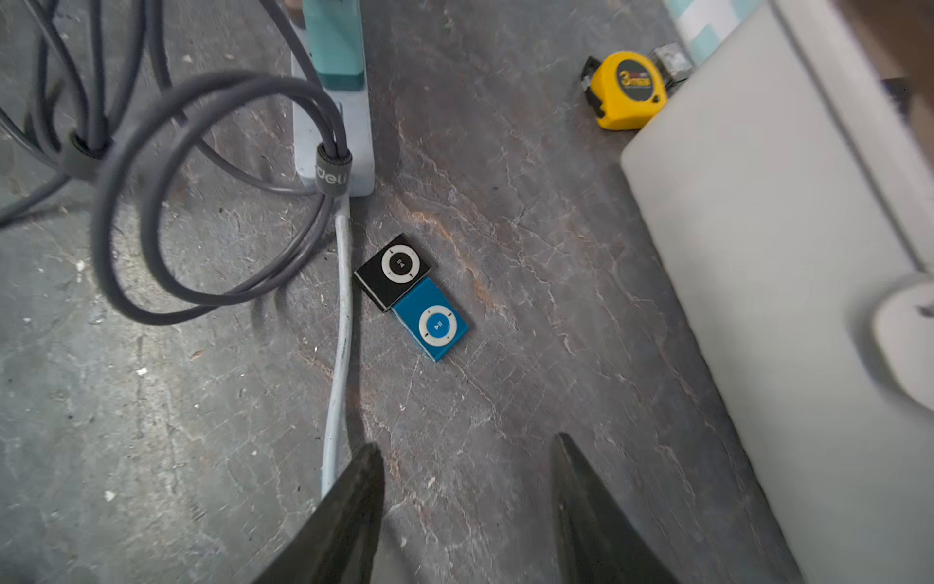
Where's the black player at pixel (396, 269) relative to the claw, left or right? Left
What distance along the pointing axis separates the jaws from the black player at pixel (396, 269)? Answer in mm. 117 mm
